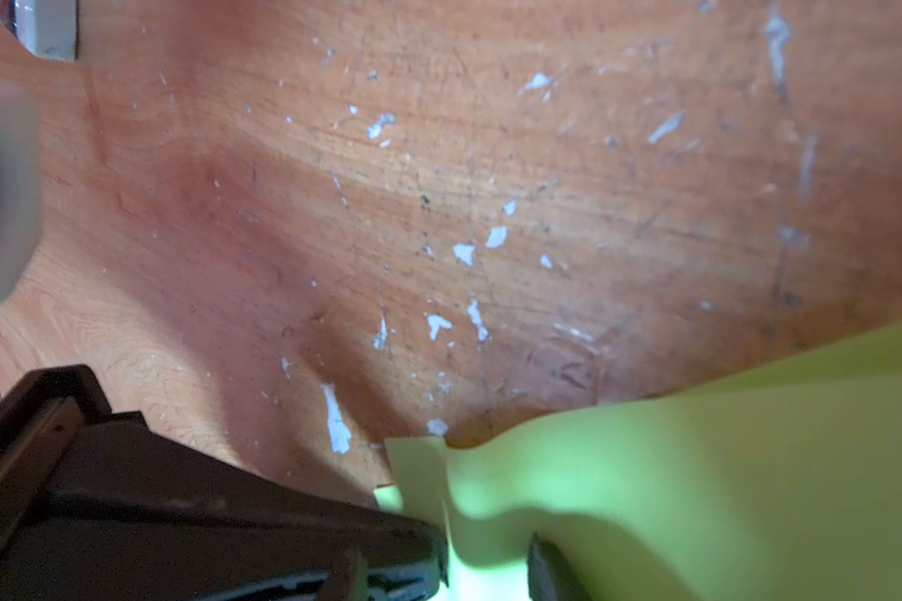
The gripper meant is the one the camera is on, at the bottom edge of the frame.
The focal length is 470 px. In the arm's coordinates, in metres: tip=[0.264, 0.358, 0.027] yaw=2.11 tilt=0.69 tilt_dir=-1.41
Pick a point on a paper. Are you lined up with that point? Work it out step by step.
Paper: pixel (810, 513)
Spot straight below the gripper: (488, 537)
Offset right in the picture ≈ 0.054 m
Offset up in the picture ≈ 0.028 m
Picture right, in the arm's axes = (cos(yaw), sin(yaw)) = (cos(2.11), sin(2.11)) = (-0.513, 0.858)
Picture up, in the arm's axes = (-sin(yaw), cos(yaw)) = (-0.858, -0.513)
Move = offset right × picture right + offset up × picture up = 0.054 × (-0.513, 0.858) + 0.028 × (-0.858, -0.513) = (-0.052, 0.032) m
New position = tip + move = (0.264, 0.358) + (-0.052, 0.032) = (0.212, 0.390) m
Length of the move = √((-0.052)² + 0.032²) = 0.061 m
Lined up (within 0.02 m)? 0.061 ≥ 0.02, so no
